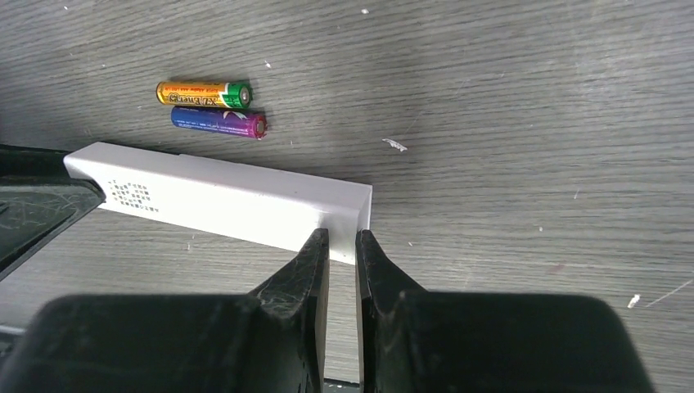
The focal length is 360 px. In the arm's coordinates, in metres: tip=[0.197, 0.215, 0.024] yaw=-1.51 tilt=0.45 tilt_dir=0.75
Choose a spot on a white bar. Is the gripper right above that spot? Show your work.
White bar: pixel (254, 204)
Where the gripper would land: (353, 215)
Error right in the image ≈ -0.035 m
Error up in the image ≈ 0.015 m
Image right, in the arm's axes = (cos(yaw), sin(yaw)) = (cos(-1.51), sin(-1.51)) = (0.061, -0.998)
Image up, in the arm's axes = (-sin(yaw), cos(yaw)) = (0.998, 0.061)
Move = error right × image right + error up × image up = -0.035 × (0.061, -0.998) + 0.015 × (0.998, 0.061) = (0.013, 0.036) m
Target = tip + move = (0.197, 0.215) + (0.013, 0.036) = (0.210, 0.251) m
Length of the move = √(0.013² + 0.036²) = 0.038 m
Lined up (within 0.02 m)? 0.038 ≥ 0.02, so no
